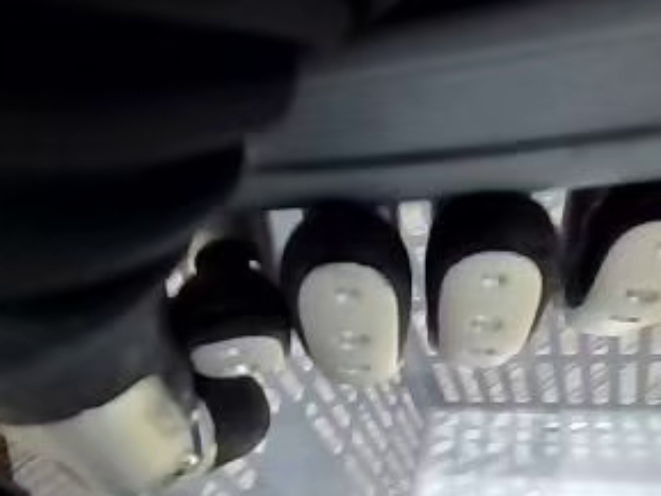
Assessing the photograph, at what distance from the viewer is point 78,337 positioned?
70 mm

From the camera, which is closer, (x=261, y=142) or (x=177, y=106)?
(x=177, y=106)

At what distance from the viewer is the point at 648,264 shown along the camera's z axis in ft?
0.283

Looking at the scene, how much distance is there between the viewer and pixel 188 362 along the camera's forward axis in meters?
0.094

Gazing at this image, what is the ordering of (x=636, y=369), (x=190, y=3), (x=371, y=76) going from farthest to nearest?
(x=636, y=369)
(x=371, y=76)
(x=190, y=3)

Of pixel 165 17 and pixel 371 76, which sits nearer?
pixel 165 17

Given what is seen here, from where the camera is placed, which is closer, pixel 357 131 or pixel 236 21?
pixel 236 21

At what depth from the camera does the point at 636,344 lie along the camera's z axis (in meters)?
0.313

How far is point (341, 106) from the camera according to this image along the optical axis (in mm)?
79

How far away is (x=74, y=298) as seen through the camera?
68 mm

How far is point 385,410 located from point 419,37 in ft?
0.920

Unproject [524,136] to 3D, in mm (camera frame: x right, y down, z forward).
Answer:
(21, -12, 78)

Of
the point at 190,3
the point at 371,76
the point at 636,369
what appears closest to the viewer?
the point at 190,3

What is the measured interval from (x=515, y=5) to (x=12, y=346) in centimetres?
5.8

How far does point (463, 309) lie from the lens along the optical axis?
90mm

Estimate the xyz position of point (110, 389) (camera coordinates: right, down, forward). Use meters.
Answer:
(-0.025, 0.016, 0.078)

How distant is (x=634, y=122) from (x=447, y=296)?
29 mm

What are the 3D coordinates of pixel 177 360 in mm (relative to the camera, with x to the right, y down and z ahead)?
(-20, 15, 90)

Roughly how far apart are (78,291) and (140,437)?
29mm

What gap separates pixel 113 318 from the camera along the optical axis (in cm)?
7.1

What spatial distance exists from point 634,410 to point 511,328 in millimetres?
291

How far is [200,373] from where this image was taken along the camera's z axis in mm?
98

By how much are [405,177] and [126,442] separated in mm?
48
